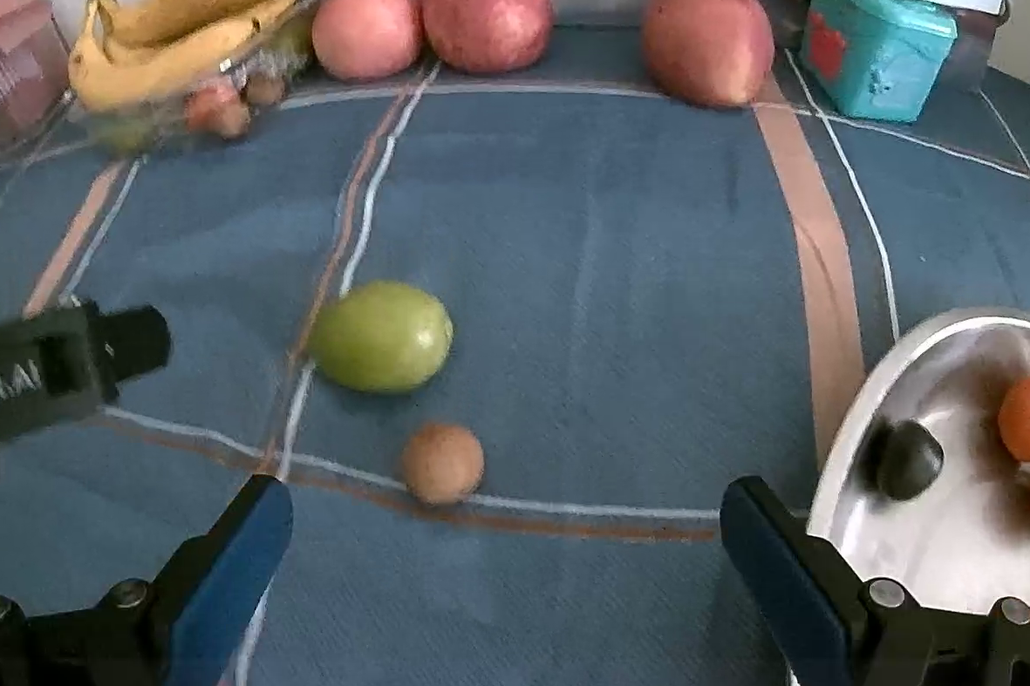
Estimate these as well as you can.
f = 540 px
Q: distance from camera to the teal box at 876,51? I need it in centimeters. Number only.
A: 21.1
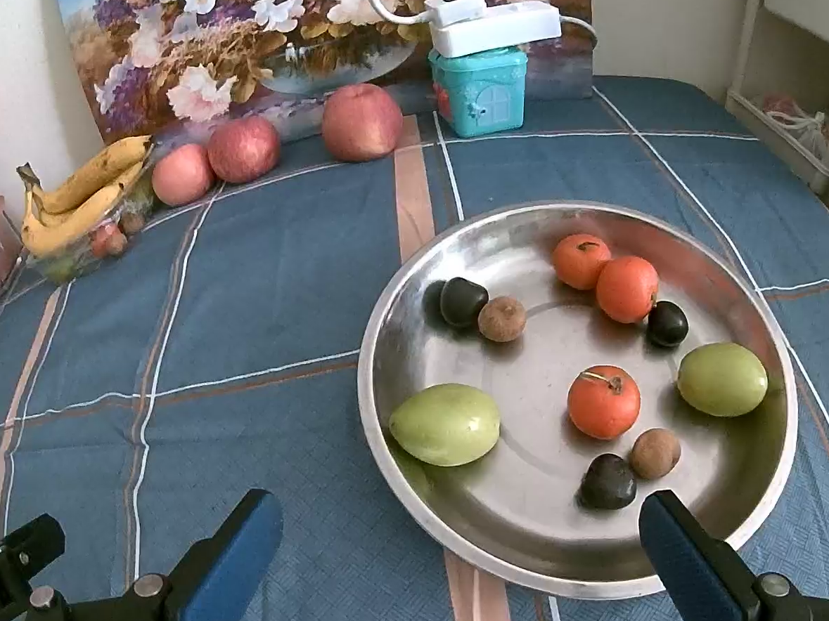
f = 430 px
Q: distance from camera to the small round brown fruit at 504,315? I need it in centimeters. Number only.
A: 22.8
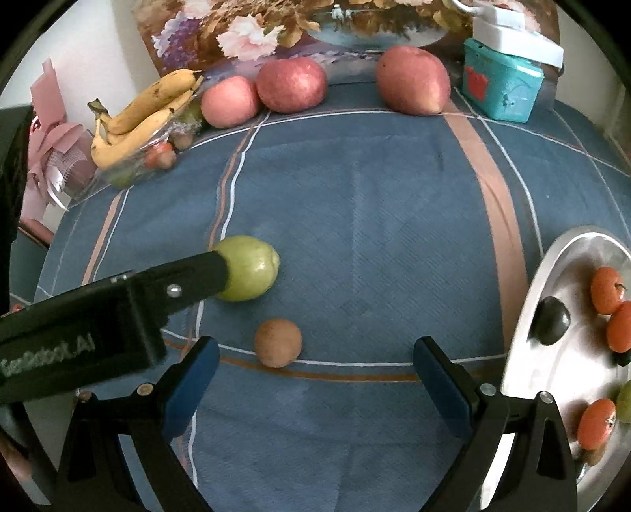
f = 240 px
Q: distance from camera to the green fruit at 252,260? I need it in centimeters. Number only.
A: 12.4
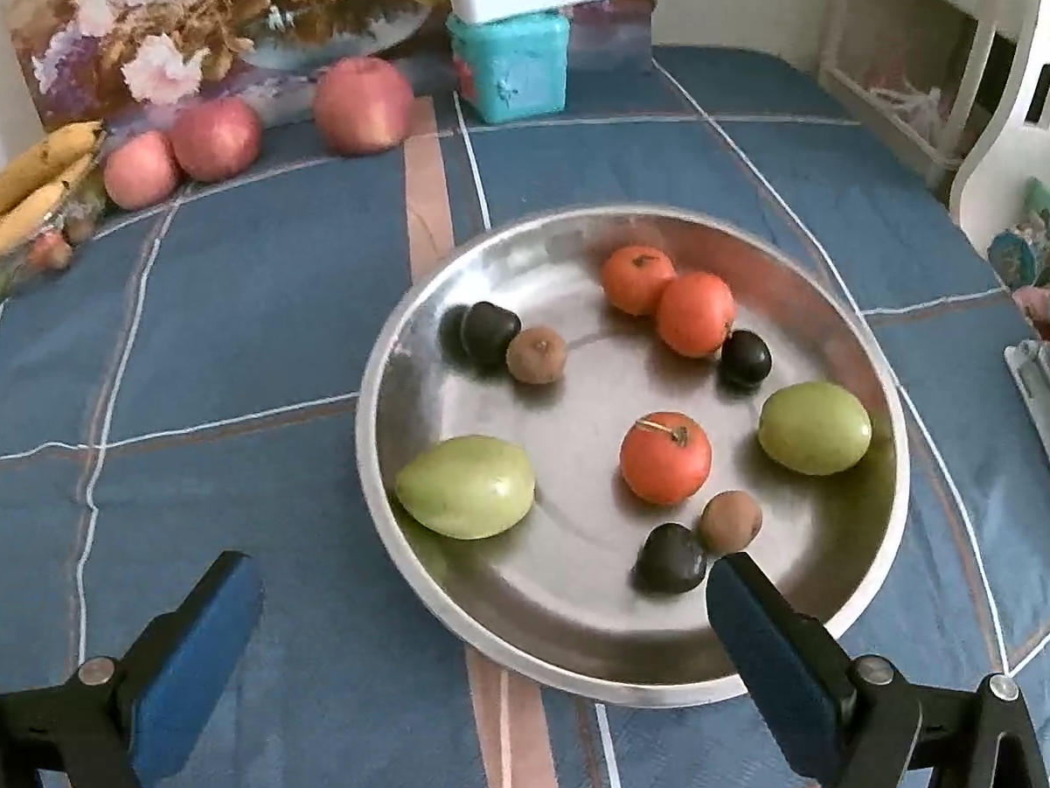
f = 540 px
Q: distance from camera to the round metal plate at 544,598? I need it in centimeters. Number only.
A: 18.9
